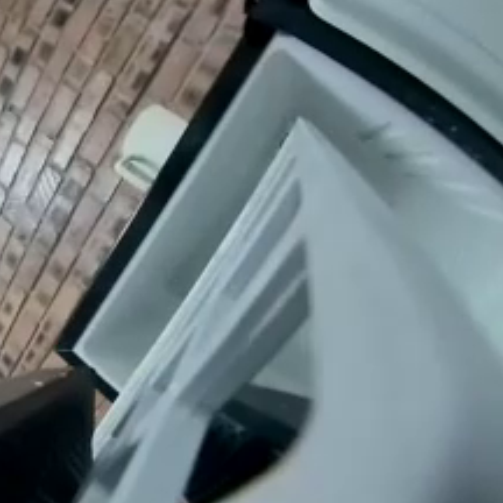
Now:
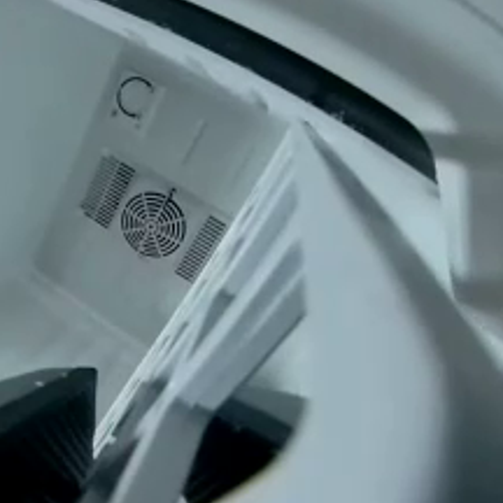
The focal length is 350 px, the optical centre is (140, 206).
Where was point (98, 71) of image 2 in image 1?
[275, 122]
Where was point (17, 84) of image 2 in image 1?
[246, 135]
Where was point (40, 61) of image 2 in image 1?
[263, 117]
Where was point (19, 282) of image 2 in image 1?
[159, 303]
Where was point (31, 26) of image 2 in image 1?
[276, 90]
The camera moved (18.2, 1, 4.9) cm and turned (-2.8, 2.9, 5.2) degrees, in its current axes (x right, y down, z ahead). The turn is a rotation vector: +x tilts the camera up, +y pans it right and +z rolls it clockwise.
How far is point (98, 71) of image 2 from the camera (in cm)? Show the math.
Match in image 1: (275, 122)
Lens distortion: too large to triangulate
Depth by eye: about 37.1 cm
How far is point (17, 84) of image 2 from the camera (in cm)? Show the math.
Match in image 1: (246, 135)
Lens distortion: too large to triangulate
Depth by eye: about 27.9 cm
